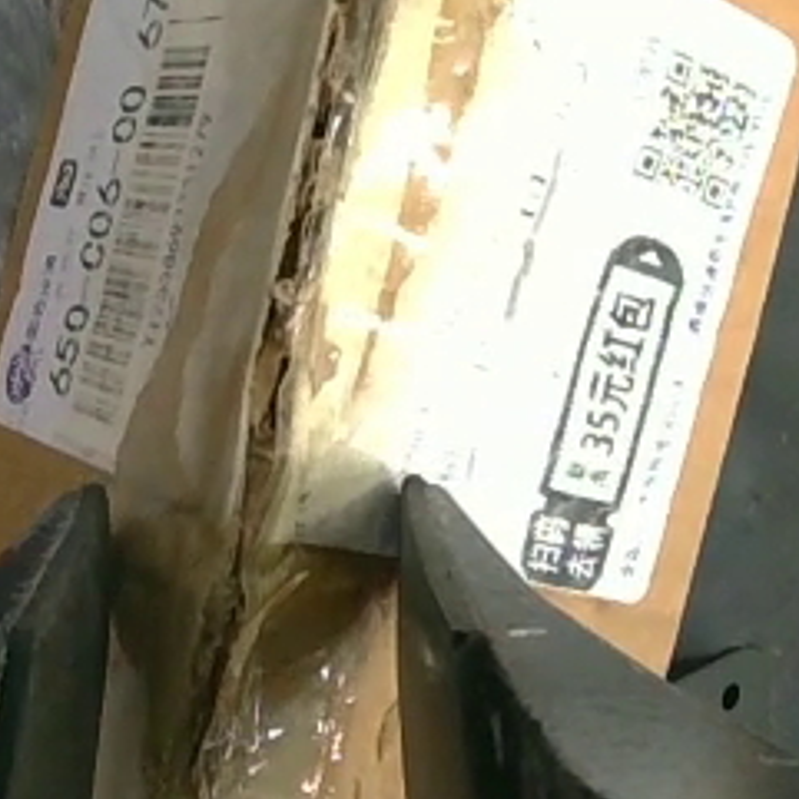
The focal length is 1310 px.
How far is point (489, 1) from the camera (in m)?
0.137
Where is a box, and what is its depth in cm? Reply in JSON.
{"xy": [416, 170], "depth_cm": 13.6}
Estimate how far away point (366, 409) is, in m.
0.137
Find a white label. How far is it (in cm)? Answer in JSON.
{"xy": [170, 74], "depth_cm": 15.3}
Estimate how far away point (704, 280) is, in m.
0.163
